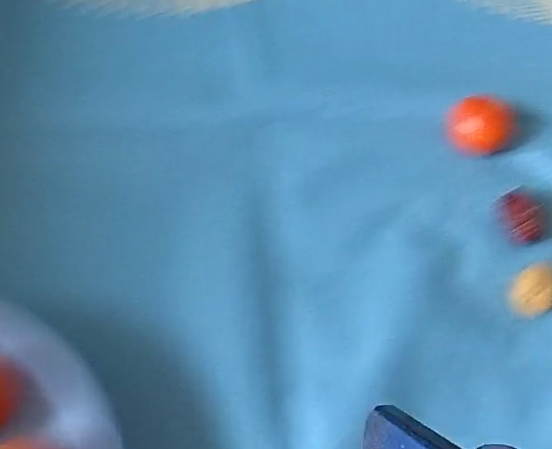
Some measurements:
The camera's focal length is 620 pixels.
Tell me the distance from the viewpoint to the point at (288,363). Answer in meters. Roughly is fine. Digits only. 0.28
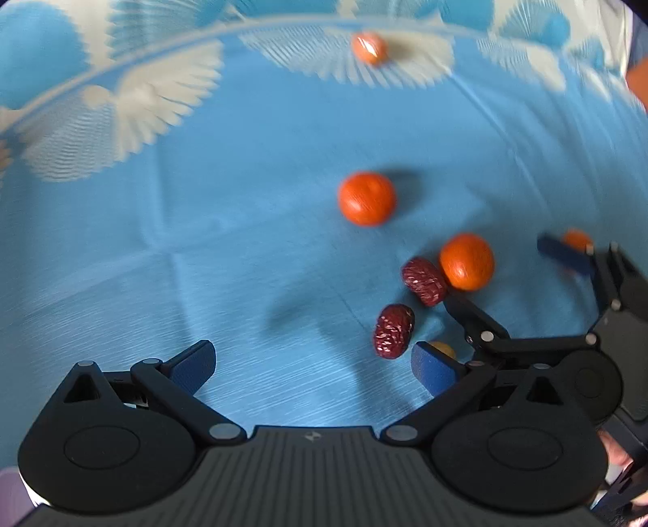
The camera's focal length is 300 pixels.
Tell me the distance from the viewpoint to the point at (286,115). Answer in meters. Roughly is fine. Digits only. 0.22
